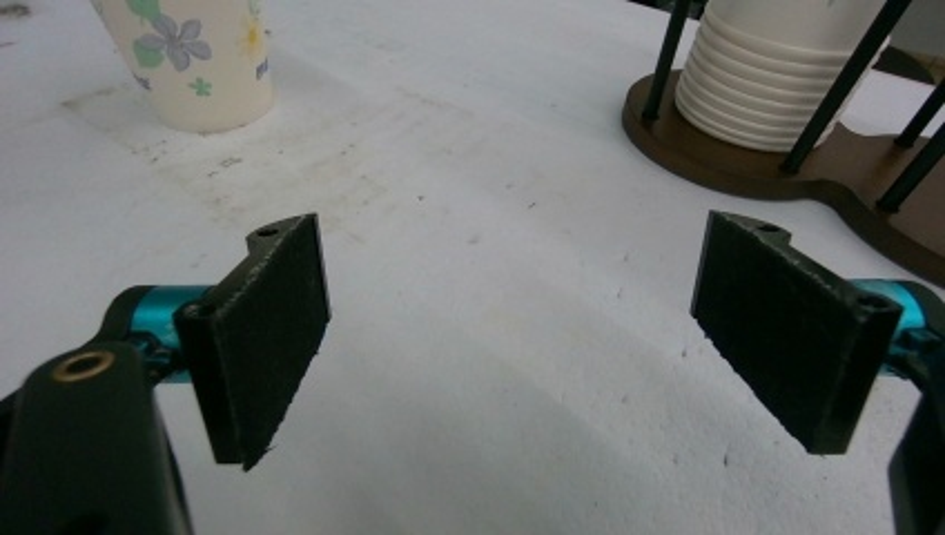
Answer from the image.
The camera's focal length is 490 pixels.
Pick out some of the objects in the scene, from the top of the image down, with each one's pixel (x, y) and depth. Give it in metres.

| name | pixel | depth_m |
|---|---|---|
| floral paper cup | [201, 65] | 0.195 |
| white stacked cup | [754, 74] | 0.194 |

